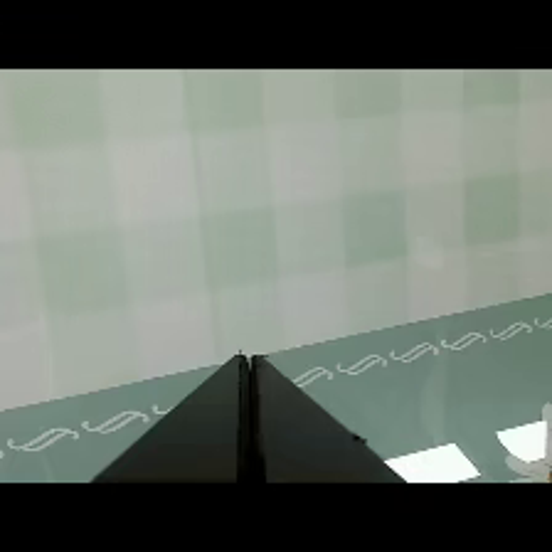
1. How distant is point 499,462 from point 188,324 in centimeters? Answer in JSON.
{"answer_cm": 23.0}
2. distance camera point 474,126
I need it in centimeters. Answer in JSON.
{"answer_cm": 33.8}
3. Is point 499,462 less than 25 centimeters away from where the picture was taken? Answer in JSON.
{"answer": false}
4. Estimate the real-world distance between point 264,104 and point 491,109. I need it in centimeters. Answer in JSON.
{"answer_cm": 13.7}
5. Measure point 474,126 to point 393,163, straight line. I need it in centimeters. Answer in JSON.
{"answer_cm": 5.6}
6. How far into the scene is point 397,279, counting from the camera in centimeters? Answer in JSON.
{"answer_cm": 33.8}
